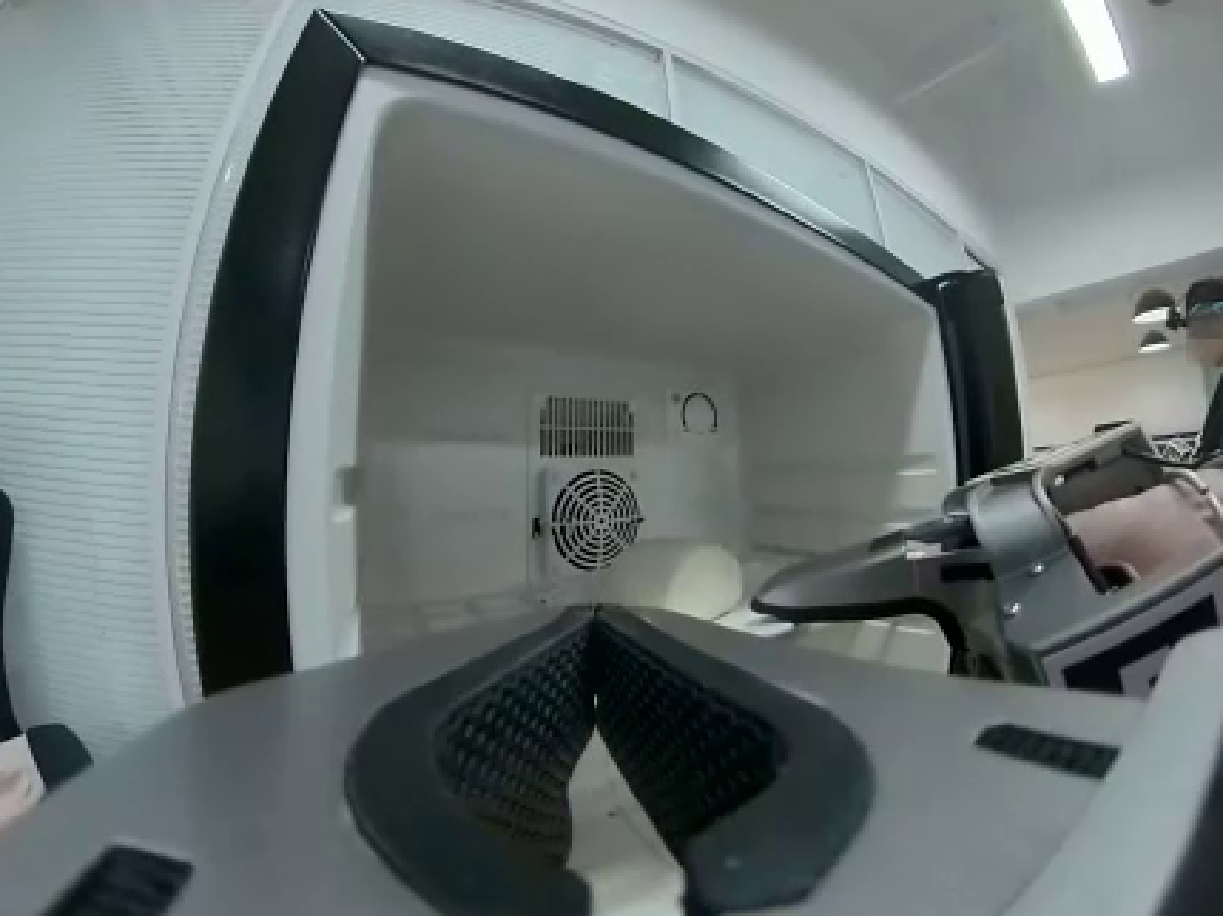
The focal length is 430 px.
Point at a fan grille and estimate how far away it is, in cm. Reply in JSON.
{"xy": [587, 522], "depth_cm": 32.2}
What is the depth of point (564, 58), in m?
1.002
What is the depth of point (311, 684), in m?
0.062
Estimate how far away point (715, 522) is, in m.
0.391
